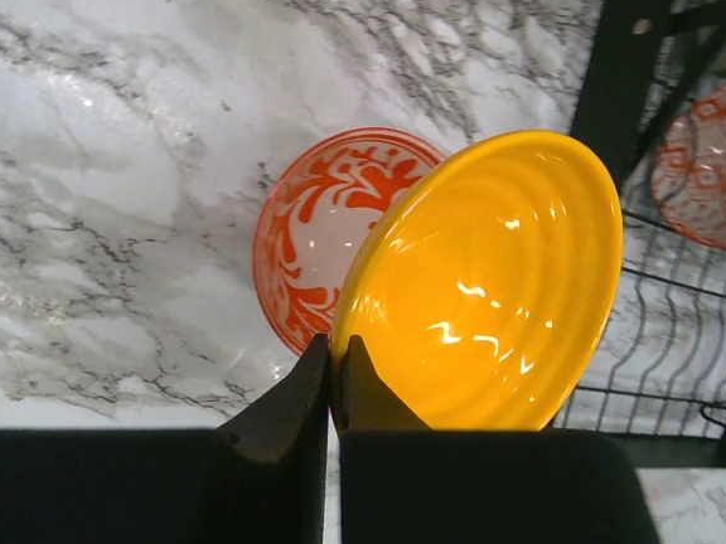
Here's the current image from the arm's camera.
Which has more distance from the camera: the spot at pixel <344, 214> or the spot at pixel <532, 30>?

the spot at pixel <532, 30>

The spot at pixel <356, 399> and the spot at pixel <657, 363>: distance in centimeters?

41.6 cm

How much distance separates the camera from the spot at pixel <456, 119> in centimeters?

30.0 cm

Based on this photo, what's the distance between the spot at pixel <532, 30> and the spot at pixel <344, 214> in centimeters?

17.5 cm

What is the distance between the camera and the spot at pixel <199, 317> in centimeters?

25.7 cm

